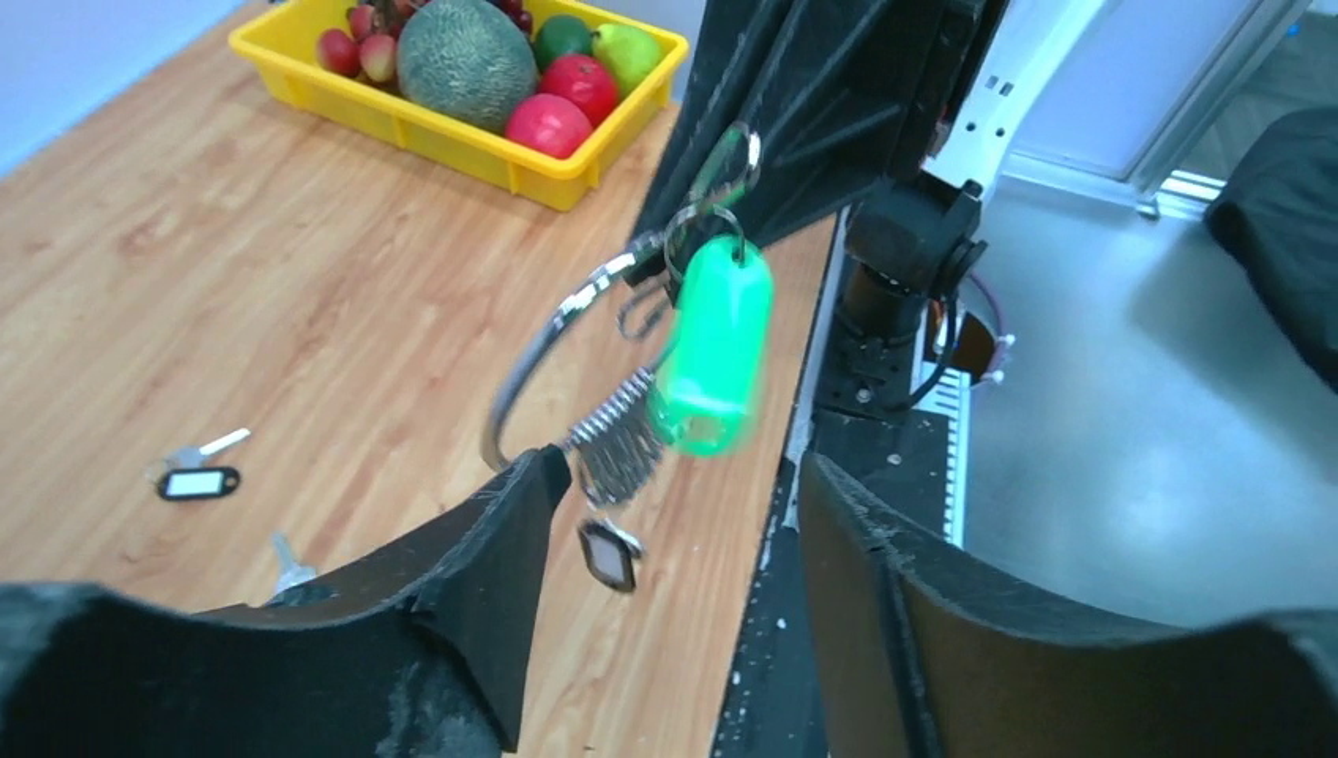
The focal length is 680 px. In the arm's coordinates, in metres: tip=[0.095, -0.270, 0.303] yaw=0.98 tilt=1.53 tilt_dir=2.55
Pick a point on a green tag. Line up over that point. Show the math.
Green tag: pixel (704, 398)
Going straight down, the gripper lands at: (674, 465)
Offset right in the image ≈ 0.005 m
Offset up in the image ≈ 0.002 m
Image right, in the arm's axes = (cos(yaw), sin(yaw)) = (cos(0.98), sin(0.98)) = (0.557, 0.830)
Image up, in the arm's axes = (-sin(yaw), cos(yaw)) = (-0.830, 0.557)
Move = offset right × image right + offset up × image up = 0.005 × (0.557, 0.830) + 0.002 × (-0.830, 0.557) = (0.001, 0.005) m
Goal = tip + move = (0.095, -0.270) + (0.001, 0.005) = (0.096, -0.265) m
Distance to move = √(0.001² + 0.005²) = 0.005 m
Lined up before the move (within 0.02 m)? 0.005 < 0.02, so yes
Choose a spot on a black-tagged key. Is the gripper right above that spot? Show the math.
Black-tagged key: pixel (210, 482)
Going straight down, the gripper lands at: (674, 465)
Offset right in the image ≈ -0.288 m
Offset up in the image ≈ 0.135 m (measured in the arm's xy plane; from this camera angle, the point appears below the landing spot)
Image right, in the arm's axes = (cos(yaw), sin(yaw)) = (cos(0.98), sin(0.98)) = (0.557, 0.830)
Image up, in the arm's axes = (-sin(yaw), cos(yaw)) = (-0.830, 0.557)
Move = offset right × image right + offset up × image up = -0.288 × (0.557, 0.830) + 0.135 × (-0.830, 0.557) = (-0.272, -0.164) m
Goal = tip + move = (0.095, -0.270) + (-0.272, -0.164) = (-0.177, -0.434) m
Distance to move = √((-0.272)² + (-0.164)²) = 0.318 m
Lined up (within 0.02 m)? 0.318 ≥ 0.02, so no
